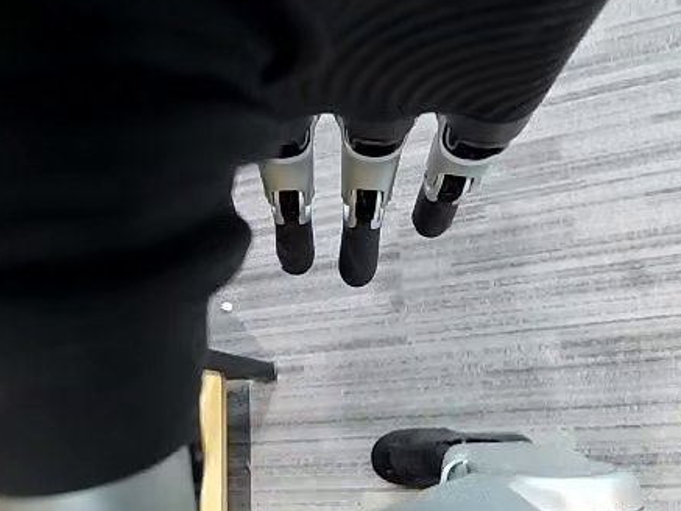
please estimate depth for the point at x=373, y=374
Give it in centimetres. Approx. 56.2 centimetres
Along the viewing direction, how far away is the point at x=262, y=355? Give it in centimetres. Approx. 61.1 centimetres
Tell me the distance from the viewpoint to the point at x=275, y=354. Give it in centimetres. Approx. 60.6 centimetres
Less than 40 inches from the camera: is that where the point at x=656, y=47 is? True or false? True
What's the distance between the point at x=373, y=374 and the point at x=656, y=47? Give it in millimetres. Approx. 500 millimetres
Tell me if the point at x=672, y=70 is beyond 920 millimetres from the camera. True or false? False
